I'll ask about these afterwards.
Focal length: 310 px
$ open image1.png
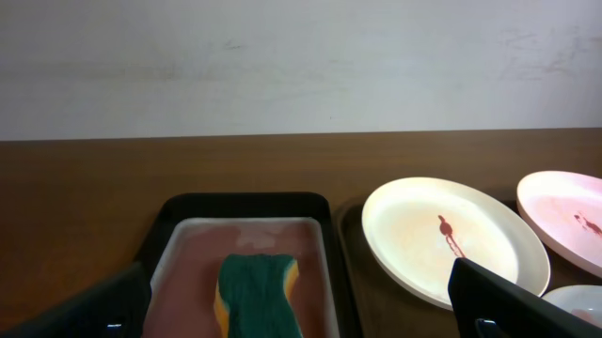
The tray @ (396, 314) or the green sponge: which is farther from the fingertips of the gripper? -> tray
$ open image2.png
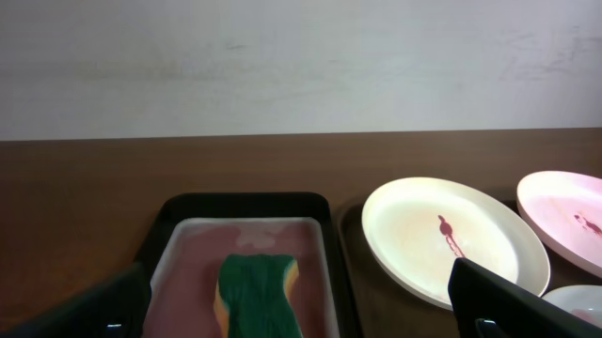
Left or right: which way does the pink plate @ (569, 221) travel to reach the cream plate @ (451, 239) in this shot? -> left
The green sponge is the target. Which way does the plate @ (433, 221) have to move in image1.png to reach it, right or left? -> left
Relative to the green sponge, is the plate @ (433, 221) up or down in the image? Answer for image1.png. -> up
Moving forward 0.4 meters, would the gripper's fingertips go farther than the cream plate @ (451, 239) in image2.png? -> Yep
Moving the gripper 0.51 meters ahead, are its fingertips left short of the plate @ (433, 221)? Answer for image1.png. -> Nope
